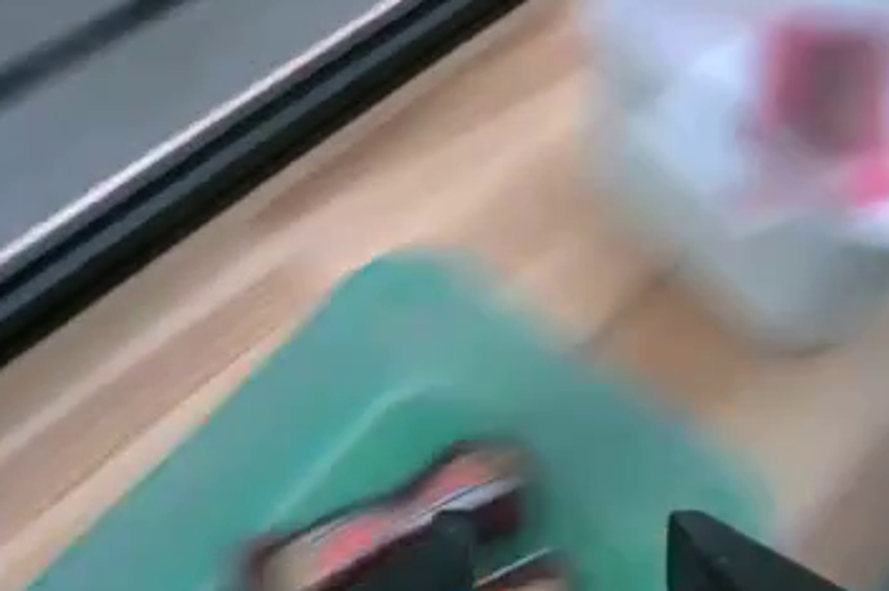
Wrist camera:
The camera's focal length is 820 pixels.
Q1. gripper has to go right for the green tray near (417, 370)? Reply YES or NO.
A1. NO

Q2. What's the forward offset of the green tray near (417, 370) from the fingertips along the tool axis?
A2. 16.6 cm ahead.

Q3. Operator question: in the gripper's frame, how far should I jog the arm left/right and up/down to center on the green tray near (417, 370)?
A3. Shift 3.8 cm to the left and 2.9 cm down.

